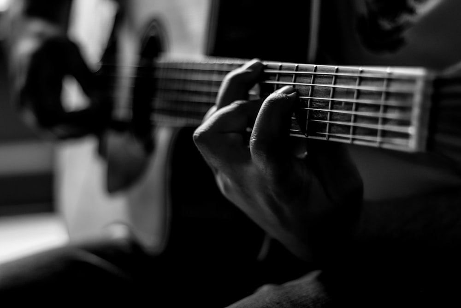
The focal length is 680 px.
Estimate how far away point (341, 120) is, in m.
0.446
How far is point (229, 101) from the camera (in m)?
0.502
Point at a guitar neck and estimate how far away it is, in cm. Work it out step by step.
Pixel: (318, 104)
Endpoints: (156, 86), (428, 109)
Apparent span = √((428 - 156)² + (109 - 86)²) = 273 px
Real span ≈ 18.0 cm
Depth = focal length · real span / apparent span = 680 · 18.0 / 273 = 44.8 cm
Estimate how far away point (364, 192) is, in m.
0.507
